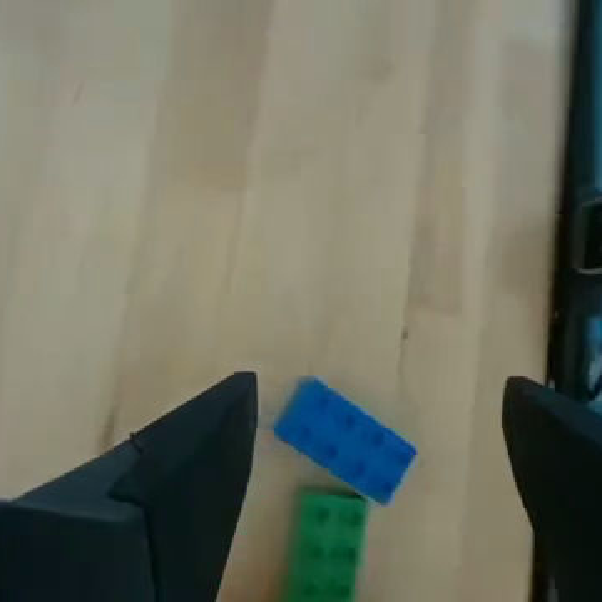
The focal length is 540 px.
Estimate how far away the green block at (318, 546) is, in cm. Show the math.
Physical span ~ 3.6 cm
Edges: (289, 543), (362, 552)
Span in the image = sqrt((362 - 289)**2 + (552 - 543)**2) = 74 px
Distance from the camera = focal length * physical span / span in the image = 540 * 3.6 / 74 = 26.3 cm
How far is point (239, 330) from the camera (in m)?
0.279
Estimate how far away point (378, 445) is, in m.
0.273
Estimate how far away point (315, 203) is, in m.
0.303
